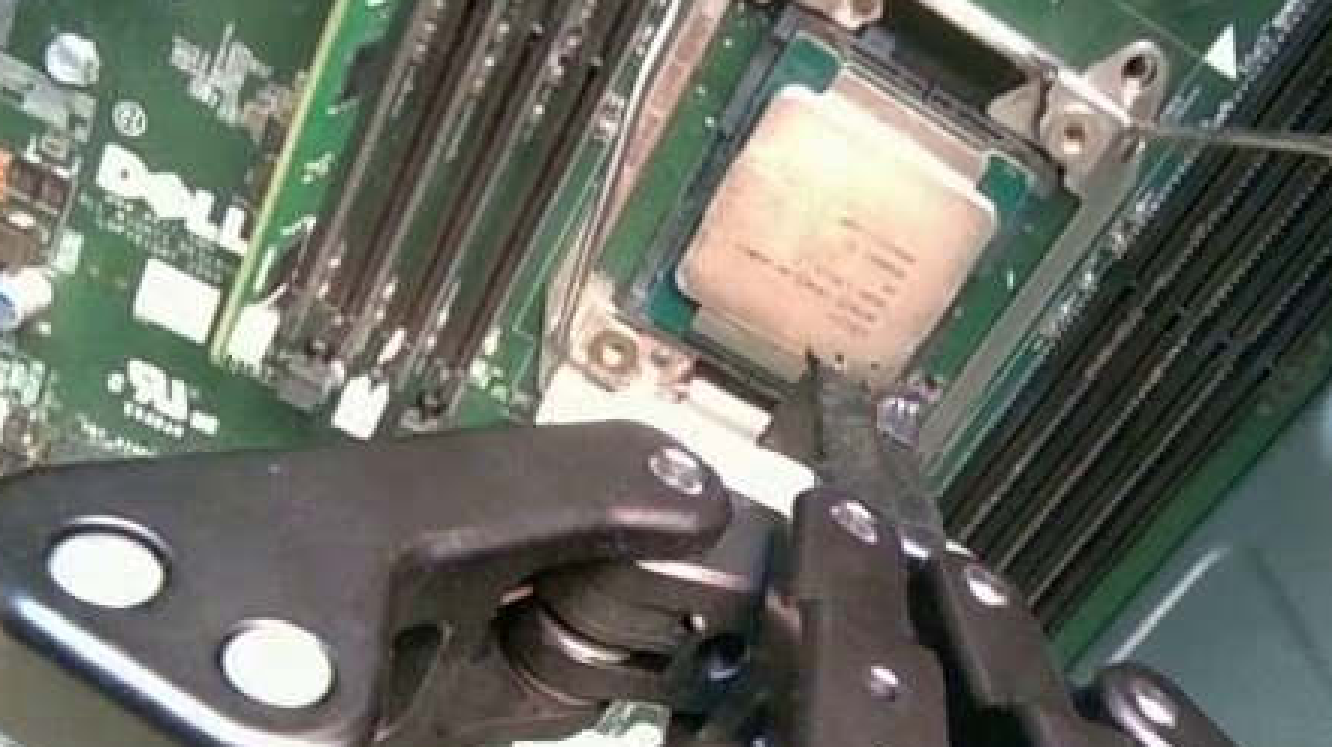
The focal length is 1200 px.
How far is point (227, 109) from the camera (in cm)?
19.3
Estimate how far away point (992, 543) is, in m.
0.228
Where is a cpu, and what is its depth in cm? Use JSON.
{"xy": [833, 224], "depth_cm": 19.3}
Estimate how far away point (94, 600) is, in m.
0.065
